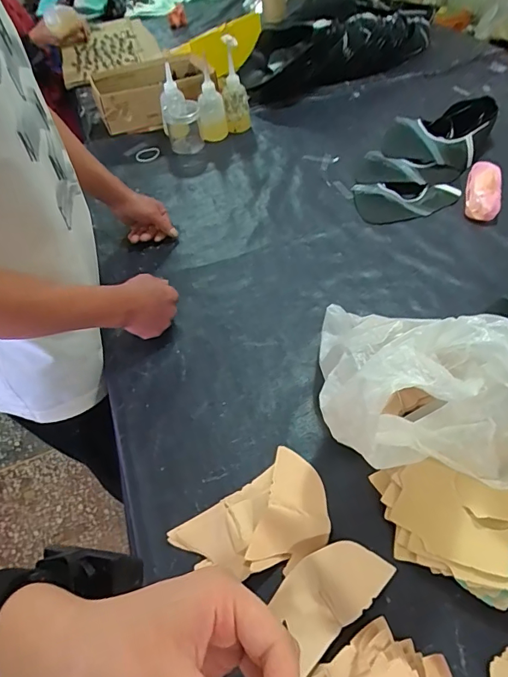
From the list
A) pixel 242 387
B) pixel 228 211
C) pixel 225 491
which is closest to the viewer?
pixel 225 491

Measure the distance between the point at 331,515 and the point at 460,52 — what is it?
4.518ft

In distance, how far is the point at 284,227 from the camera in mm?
810

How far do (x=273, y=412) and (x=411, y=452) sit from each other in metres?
0.182

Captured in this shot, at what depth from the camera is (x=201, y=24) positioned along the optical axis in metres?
1.693

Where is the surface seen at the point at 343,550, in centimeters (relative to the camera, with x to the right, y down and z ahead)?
(8.8, 20.9, 42.8)

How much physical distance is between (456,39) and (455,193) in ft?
2.547

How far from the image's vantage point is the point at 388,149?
900 mm

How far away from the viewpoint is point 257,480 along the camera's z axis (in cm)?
50.3

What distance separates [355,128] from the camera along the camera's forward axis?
40.72 inches

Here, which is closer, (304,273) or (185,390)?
(185,390)

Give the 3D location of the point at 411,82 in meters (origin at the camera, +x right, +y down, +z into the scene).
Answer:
(0.417, -0.679, 1.150)

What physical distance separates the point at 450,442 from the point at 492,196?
53.5 cm

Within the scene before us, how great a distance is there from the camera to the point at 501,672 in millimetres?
379

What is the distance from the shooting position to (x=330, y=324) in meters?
0.586

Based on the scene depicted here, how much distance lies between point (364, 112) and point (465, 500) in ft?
3.221

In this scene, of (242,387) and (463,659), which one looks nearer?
(463,659)

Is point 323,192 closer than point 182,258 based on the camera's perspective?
No

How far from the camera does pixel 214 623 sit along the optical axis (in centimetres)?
19.4

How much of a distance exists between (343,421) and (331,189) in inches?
23.61

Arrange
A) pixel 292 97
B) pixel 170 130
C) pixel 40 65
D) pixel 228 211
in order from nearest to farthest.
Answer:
1. pixel 228 211
2. pixel 170 130
3. pixel 292 97
4. pixel 40 65

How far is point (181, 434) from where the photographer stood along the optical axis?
551 mm

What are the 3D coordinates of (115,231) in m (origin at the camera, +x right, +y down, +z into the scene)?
(-0.261, -0.203, 0.820)
